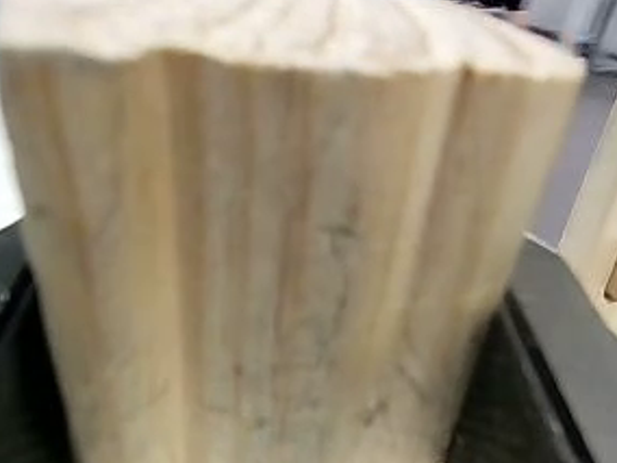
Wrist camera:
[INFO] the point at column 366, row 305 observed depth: 2.5 inches
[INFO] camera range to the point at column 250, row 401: 2.6 inches
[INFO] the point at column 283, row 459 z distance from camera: 2.8 inches
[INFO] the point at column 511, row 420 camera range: 2.7 inches
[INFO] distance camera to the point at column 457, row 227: 2.5 inches
